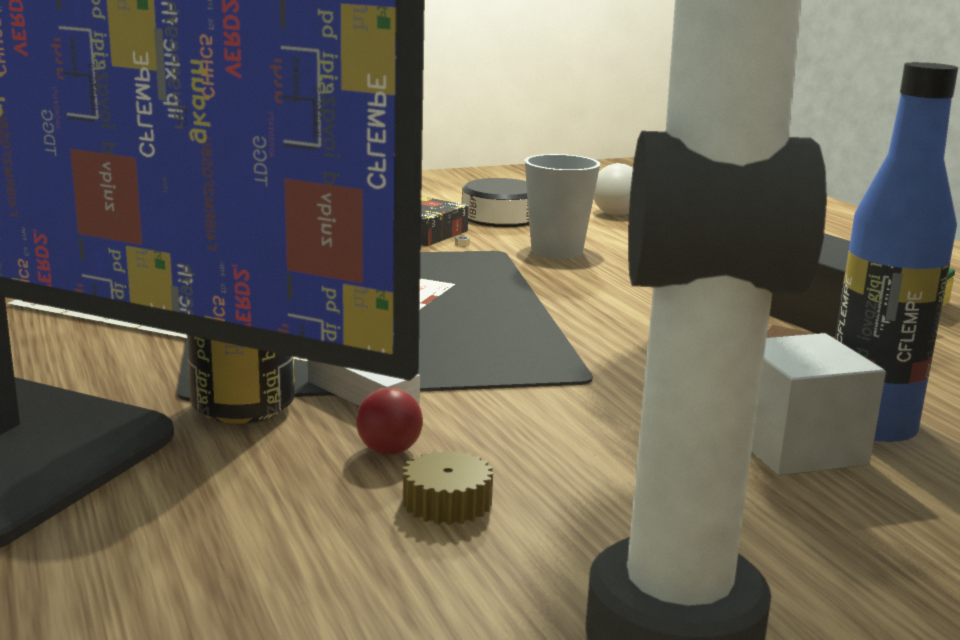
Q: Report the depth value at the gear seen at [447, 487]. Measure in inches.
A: 23.2 inches
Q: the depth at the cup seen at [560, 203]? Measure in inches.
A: 40.6 inches
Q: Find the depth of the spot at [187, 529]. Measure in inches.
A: 22.7 inches
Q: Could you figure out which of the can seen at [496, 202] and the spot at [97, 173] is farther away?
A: the can seen at [496, 202]
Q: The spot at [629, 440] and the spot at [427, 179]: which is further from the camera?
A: the spot at [427, 179]
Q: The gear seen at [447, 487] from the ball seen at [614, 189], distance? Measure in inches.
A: 25.9 inches
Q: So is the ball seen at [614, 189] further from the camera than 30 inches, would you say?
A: yes
